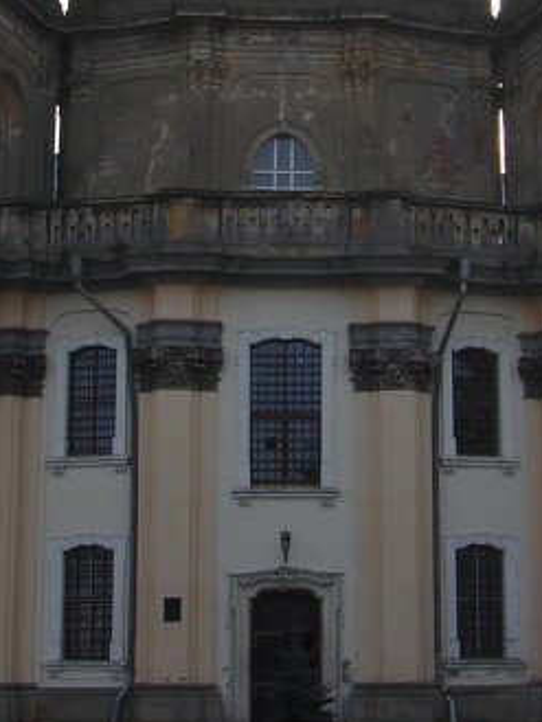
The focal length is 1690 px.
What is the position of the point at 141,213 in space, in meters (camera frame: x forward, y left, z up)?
(32.25, 2.47, 2.81)

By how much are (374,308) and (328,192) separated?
2.75 metres

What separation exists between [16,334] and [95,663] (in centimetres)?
626

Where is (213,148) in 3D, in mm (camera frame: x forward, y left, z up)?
(34476, 1168, 4355)

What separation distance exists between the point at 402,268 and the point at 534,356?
130 inches

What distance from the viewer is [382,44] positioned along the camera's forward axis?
3522 cm

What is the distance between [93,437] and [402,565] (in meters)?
6.29

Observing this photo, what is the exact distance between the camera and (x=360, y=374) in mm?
31599

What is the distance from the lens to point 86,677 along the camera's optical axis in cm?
3133

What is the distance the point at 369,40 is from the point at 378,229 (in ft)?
16.8

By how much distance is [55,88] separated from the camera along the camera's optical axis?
36.0 meters

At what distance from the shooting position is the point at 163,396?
3122 centimetres

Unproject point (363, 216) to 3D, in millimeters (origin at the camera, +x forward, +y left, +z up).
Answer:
(31999, -1750, 2752)

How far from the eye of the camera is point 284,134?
3490cm

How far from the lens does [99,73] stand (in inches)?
1409

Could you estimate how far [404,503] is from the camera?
31.0 metres

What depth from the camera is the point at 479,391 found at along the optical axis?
3261 centimetres

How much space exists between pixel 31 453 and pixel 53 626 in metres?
3.22
